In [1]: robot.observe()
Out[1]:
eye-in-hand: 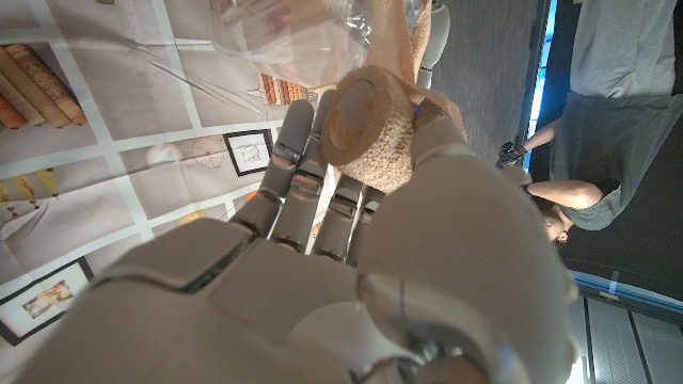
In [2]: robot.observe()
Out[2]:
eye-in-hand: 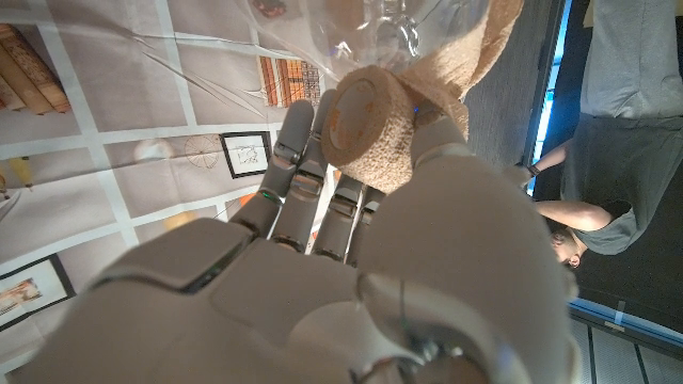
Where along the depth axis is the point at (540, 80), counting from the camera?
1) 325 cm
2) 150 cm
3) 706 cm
2) 150 cm
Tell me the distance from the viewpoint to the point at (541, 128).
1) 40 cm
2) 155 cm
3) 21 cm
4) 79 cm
2) 155 cm
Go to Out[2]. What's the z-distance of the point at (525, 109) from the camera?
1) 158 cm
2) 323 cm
1) 158 cm
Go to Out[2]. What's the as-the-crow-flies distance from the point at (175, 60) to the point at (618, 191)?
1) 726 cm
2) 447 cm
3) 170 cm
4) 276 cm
3) 170 cm
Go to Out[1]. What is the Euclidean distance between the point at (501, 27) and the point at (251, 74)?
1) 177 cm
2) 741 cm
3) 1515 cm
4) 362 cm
1) 177 cm
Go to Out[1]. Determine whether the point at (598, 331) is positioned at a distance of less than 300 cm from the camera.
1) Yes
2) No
1) Yes
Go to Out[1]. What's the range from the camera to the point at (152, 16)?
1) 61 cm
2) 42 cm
2) 42 cm
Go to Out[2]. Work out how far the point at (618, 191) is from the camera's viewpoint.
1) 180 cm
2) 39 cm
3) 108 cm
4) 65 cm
3) 108 cm
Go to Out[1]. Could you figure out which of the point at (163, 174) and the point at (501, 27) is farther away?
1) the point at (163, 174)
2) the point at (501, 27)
2) the point at (501, 27)
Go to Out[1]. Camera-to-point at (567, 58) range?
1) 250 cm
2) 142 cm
2) 142 cm
